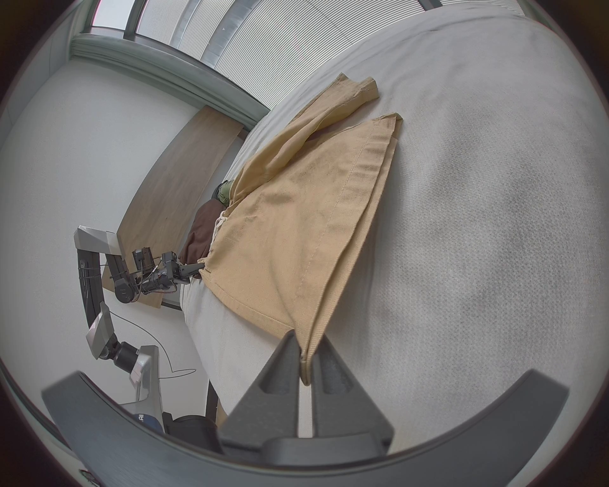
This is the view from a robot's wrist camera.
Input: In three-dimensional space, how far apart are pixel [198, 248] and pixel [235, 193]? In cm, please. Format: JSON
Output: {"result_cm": 29.1}
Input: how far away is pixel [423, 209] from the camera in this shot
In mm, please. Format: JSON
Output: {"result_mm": 95}
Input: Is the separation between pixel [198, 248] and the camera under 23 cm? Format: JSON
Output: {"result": false}
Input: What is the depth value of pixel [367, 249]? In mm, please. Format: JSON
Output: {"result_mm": 117}
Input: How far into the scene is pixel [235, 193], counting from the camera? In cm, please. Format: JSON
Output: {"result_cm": 34.9}
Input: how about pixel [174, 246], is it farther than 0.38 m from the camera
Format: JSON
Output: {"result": true}
